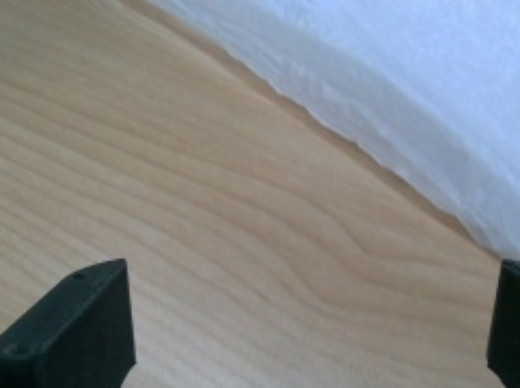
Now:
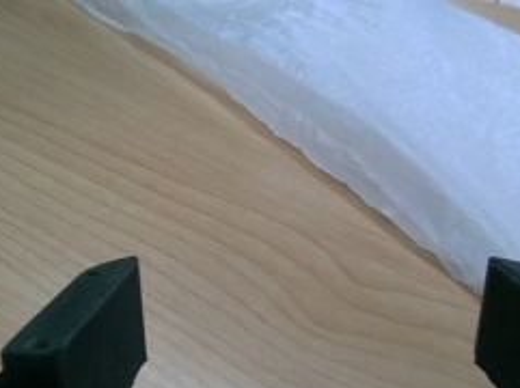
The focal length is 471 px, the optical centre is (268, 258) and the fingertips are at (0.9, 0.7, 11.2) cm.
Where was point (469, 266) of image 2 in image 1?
[494, 229]
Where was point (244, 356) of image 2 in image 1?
[244, 339]
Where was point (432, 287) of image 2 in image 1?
[453, 255]
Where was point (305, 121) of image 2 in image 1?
[308, 75]
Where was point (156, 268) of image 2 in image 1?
[148, 245]
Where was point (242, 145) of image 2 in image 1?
[241, 105]
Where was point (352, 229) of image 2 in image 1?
[363, 192]
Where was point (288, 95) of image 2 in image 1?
[289, 48]
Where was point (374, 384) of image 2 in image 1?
[387, 367]
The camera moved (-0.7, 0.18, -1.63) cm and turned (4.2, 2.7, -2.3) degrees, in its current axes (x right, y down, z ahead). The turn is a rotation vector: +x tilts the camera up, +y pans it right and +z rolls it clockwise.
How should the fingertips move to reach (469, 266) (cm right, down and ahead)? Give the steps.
Same point in image 1: (494, 229)
Lens distortion: small
With the camera's turn undone = (494, 229) rotated by (-4.2, -2.7, 2.3) degrees = (467, 272)
Disparity in y = 272 - 266 = 6 px, too small to triangulate
Depth by eye ≈ 17.8 cm
Right of the camera = (x - centre x) × depth / focal length = (469 - 268) × 17.8 / 471 = 7.6 cm
Down from the camera = (y - centre y) × depth / focal length = (266 - 258) × 17.8 / 471 = 0.3 cm
Offset = (right, down, depth) - fingertips = (7.6, 0.3, 17.8) - (0.9, 0.7, 11.2) = (6.7, -0.4, 6.6) cm
Between the fingers? no
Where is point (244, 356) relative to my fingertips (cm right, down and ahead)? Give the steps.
Same point in image 1: (244, 339)
Lens distortion: small
With the camera's turn undone = (244, 339) rotated by (-4.2, -2.7, 2.3) degrees = (217, 374)
Disparity in x = 217 - 244 = -27 px
Pixels from centre = 217 - 268 = -51 px
Depth = (focal length × move right - pixels from centre × move ahead) / disparity = (471 × (-0.7) - (-51) × (-1.63)) / (-27) = (-329.7 - 83.13) / (-27) = -412.83 / (-27) = 15.3 cm
Right of the camera = (x - centre x) × depth / focal length = (244 - 268) × 15.3 / 471 = -0.8 cm
Down from the camera = (y - centre y) × depth / focal length = (356 - 258) × 15.3 / 471 = 3.2 cm
Offset = (right, down, depth) - fingertips = (-0.8, 3.2, 15.3) - (0.9, 0.7, 11.2) = (-1.7, 2.5, 4.1) cm
Between the fingers? no
